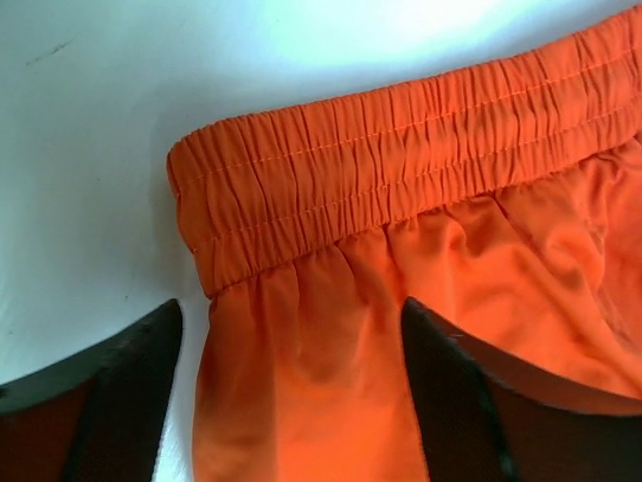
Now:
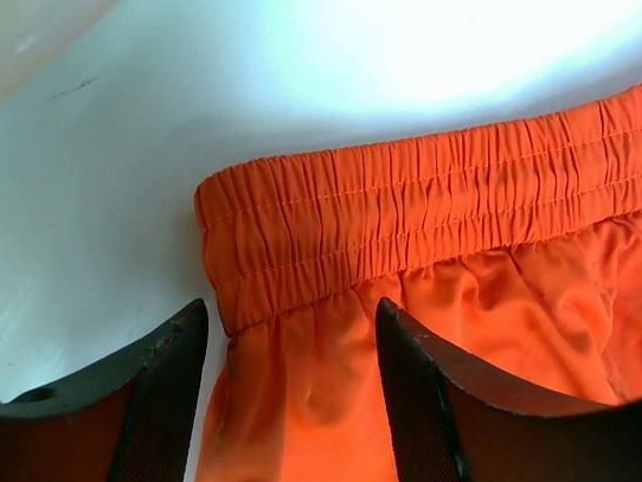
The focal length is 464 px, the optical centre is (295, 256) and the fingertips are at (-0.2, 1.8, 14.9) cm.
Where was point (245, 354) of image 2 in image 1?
[227, 314]
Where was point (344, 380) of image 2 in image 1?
[335, 336]
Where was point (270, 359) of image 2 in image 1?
[254, 318]
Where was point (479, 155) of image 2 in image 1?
[455, 100]
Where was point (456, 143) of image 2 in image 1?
[431, 90]
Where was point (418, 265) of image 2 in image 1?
[402, 217]
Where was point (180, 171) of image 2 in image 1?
[153, 135]
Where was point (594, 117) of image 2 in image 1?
[570, 51]
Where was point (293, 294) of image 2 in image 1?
[272, 252]
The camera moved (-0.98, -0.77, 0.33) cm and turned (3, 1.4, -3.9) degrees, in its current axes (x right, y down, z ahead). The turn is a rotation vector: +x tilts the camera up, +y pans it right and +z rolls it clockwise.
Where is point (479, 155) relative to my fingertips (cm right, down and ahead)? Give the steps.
Match in image 1: (455, 100)
Lens distortion: small
Corrected for the turn = (455, 100) rotated by (-3, -1.4, 3.9) degrees = (449, 138)
Shift in x = 449 - 479 = -30 px
Pixels from centre = 449 - 295 = 154 px
Depth = (focal length · move right - pixels from centre · move ahead) / shift = (464 · (-0.98) - 154 · 0.33) / (-30) = (-454.72 - 50.82) / (-30) = -505.54 / (-30) = 16.9 cm
Right of the camera = (x - centre x) · depth / focal length = (479 - 295) · 16.9 / 464 = 6.7 cm
Down from the camera = (y - centre y) · depth / focal length = (155 - 256) · 16.9 / 464 = -3.7 cm
From the fingertips = (right, down, depth) - fingertips = (6.7, -3.7, 16.9) - (-0.2, 1.8, 14.9) = (6.9, -5.5, 2.0) cm
Would closing now pinch that exact spot? no
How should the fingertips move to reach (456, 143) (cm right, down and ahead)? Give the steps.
Match in image 1: (431, 90)
Lens distortion: small
Corrected for the turn = (431, 90) rotated by (-3, -1.4, 3.9) degrees = (427, 127)
Shift in x = 427 - 456 = -29 px
Pixels from centre = 427 - 295 = 132 px
Depth = (focal length · move right - pixels from centre · move ahead) / shift = (464 · (-0.98) - 132 · 0.33) / (-29) = (-454.72 - 43.56) / (-29) = -498.28 / (-29) = 17.2 cm
Right of the camera = (x - centre x) · depth / focal length = (456 - 295) · 17.2 / 464 = 6.0 cm
Down from the camera = (y - centre y) · depth / focal length = (143 - 256) · 17.2 / 464 = -4.2 cm
From the fingertips = (right, down, depth) - fingertips = (6.0, -4.2, 17.2) - (-0.2, 1.8, 14.9) = (6.2, -6.0, 2.3) cm
Would closing now pinch that exact spot? no
